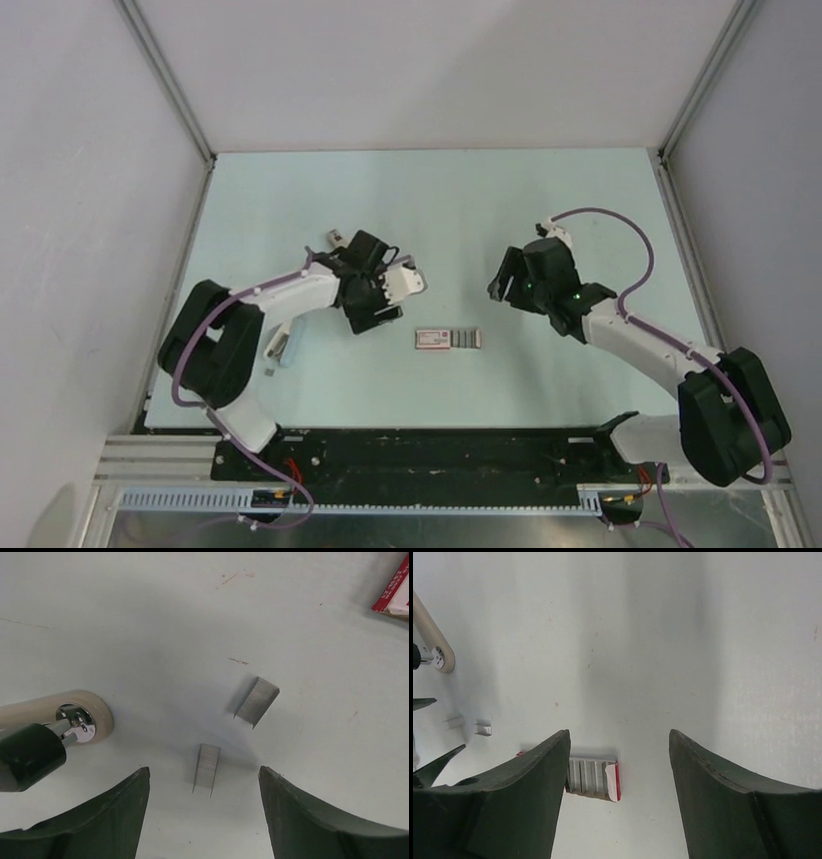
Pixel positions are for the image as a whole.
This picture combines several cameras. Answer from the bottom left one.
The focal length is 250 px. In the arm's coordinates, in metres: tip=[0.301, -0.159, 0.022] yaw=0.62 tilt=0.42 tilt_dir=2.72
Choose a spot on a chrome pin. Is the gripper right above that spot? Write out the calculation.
Chrome pin: pixel (62, 726)
Spot straight below the gripper: (206, 729)
Gap right in the picture ≈ -0.079 m
Gap up in the picture ≈ 0.010 m
Picture right, in the arm's axes = (cos(yaw), sin(yaw)) = (cos(0.62), sin(0.62)) = (0.814, 0.581)
Picture up, in the arm's axes = (-sin(yaw), cos(yaw)) = (-0.581, 0.814)
Move = gap right · picture right + gap up · picture up = -0.079 · (0.814, 0.581) + 0.010 · (-0.581, 0.814) = (-0.070, -0.038) m
Goal = tip + move = (0.301, -0.159) + (-0.070, -0.038) = (0.231, -0.197) m
Distance to move = √((-0.070)² + (-0.038)²) = 0.080 m
Lined up (within 0.02 m)? 0.080 ≥ 0.02, so no
